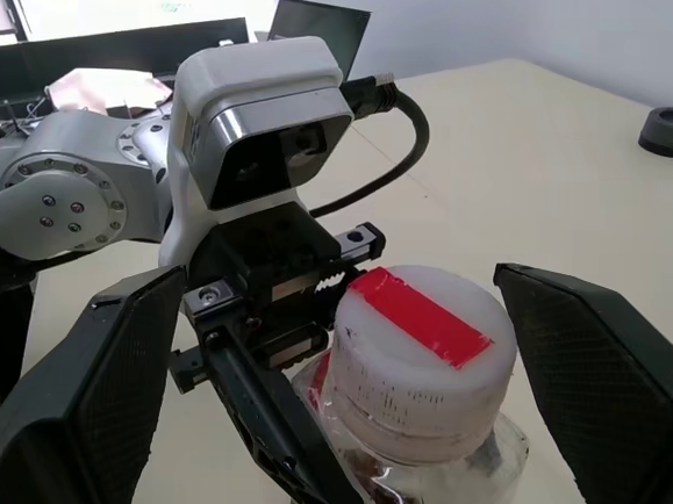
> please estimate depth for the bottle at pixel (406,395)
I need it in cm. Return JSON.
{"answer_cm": 8.6}
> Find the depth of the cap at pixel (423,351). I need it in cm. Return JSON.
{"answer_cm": 9.0}
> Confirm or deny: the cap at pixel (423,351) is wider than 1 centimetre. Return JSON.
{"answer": true}
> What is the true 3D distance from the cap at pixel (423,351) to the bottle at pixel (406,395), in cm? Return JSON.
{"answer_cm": 0.9}
